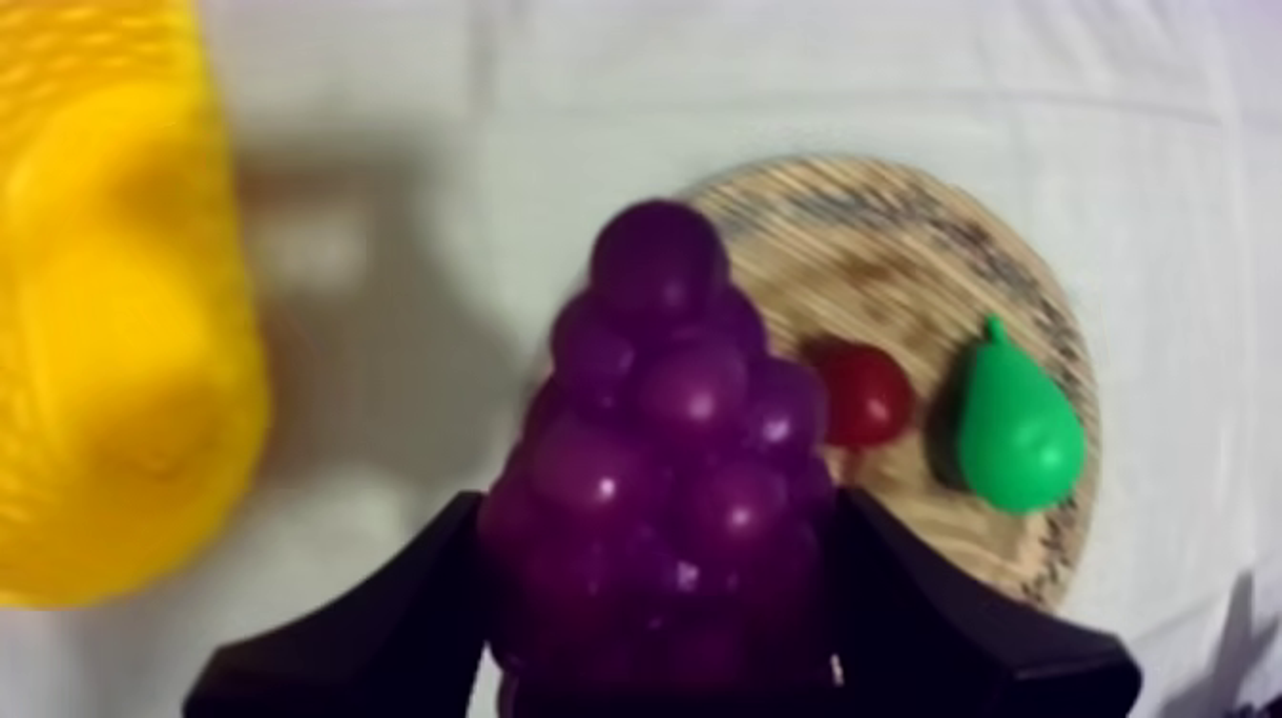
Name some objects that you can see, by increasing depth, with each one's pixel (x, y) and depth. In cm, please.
- yellow plastic basket: [134, 396], 29.2 cm
- red toy cherry: [872, 400], 30.7 cm
- green toy pear: [1021, 442], 30.9 cm
- round wooden plate: [897, 258], 34.6 cm

